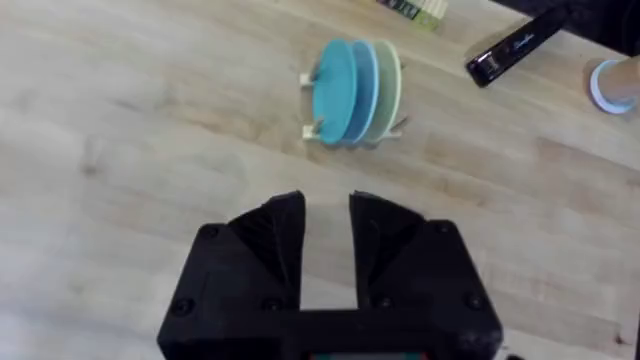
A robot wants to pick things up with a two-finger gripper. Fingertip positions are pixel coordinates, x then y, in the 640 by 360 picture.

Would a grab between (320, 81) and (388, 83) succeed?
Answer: Yes

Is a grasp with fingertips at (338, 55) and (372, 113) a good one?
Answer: No

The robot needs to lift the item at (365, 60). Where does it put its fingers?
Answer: [[315, 44], [386, 63]]

